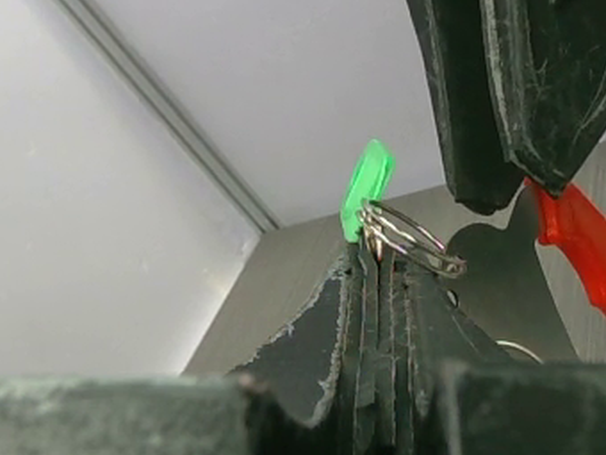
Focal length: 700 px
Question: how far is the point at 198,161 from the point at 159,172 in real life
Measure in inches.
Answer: Approximately 2.8 inches.

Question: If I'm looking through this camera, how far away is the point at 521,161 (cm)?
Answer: It's 13.0 centimeters away.

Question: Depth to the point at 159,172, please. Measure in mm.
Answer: 1028 millimeters or so.

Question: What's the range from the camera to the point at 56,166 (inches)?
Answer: I'd say 36.0 inches.

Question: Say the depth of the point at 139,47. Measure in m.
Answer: Maybe 0.984 meters.

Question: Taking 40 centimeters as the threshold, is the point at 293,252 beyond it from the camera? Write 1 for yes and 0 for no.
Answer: 1

